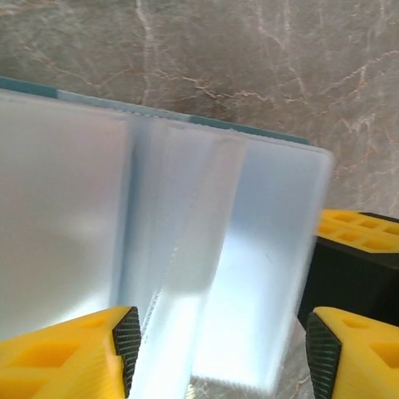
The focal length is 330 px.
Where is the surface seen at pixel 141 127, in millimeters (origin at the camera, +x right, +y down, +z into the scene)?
(-19, -24, 111)

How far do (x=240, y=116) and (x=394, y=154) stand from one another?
0.152 m

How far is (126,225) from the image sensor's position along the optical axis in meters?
0.118

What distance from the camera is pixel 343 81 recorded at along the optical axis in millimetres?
176

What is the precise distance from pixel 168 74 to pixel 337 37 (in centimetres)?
10.2

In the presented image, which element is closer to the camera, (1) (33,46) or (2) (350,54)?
(1) (33,46)

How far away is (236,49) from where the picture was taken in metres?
0.133

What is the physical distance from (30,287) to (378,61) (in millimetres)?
213

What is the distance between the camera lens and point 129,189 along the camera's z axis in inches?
4.48

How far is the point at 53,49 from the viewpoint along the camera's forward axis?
9.8cm

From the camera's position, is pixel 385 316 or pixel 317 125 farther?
pixel 317 125

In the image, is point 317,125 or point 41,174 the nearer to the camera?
point 41,174

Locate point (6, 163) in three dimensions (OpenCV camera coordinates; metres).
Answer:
(-0.053, -0.010, 0.092)

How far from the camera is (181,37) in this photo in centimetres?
11.9

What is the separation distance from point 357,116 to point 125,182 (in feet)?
0.497

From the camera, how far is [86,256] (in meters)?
0.111

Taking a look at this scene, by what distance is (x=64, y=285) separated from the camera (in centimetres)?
11.0
